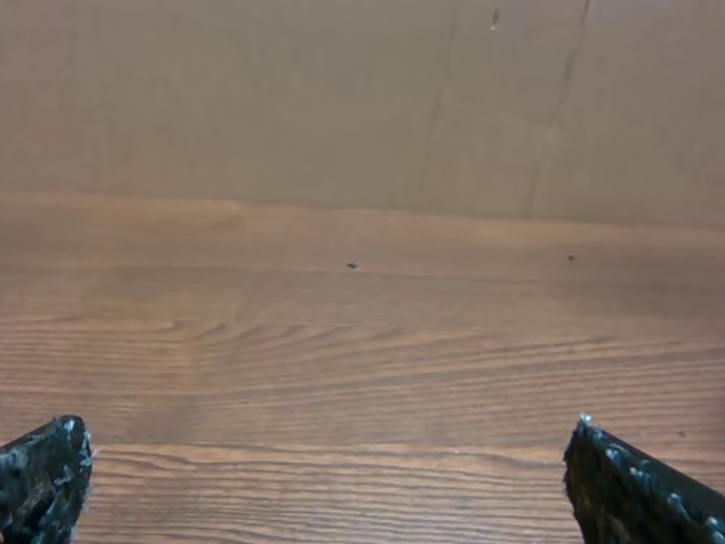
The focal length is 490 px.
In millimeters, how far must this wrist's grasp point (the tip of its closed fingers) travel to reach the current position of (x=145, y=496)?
215

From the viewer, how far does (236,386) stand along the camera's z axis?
336 mm

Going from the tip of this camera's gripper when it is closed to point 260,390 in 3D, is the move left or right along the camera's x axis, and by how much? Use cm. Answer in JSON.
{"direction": "left", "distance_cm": 6.5}

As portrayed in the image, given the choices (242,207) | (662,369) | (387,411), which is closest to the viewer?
(387,411)

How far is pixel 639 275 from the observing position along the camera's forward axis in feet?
1.811

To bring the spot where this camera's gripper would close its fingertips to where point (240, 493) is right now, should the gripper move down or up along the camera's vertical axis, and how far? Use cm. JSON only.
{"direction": "down", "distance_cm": 8.8}

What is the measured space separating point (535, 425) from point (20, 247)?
483 mm

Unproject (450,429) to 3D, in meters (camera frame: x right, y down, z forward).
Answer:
(0.058, 0.104, 0.326)

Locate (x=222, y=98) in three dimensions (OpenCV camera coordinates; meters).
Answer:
(-0.161, -0.198, 0.554)

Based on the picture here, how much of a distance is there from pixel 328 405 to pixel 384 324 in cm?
10.7

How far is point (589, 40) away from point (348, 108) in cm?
28.3

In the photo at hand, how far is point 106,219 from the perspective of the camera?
0.528m

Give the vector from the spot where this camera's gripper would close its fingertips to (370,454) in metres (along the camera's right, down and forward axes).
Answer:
(0.011, 0.078, 0.206)

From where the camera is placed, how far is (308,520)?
0.848ft

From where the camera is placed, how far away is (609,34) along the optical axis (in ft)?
1.849

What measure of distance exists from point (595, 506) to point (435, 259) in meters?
0.447

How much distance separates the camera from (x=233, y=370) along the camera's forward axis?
0.349 meters

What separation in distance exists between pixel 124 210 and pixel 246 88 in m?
0.199

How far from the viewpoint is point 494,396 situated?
1.176 feet

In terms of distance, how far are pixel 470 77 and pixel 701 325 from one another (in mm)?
350

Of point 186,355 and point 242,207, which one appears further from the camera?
point 242,207

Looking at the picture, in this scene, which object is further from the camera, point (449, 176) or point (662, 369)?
point (449, 176)

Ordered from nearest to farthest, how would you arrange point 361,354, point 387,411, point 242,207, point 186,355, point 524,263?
point 387,411, point 186,355, point 361,354, point 524,263, point 242,207

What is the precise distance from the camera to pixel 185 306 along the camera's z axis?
409 millimetres

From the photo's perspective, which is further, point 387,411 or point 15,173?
point 15,173

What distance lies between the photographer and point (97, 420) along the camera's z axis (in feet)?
0.971

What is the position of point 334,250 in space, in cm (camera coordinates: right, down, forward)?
(-3.1, -2.3, 52.3)
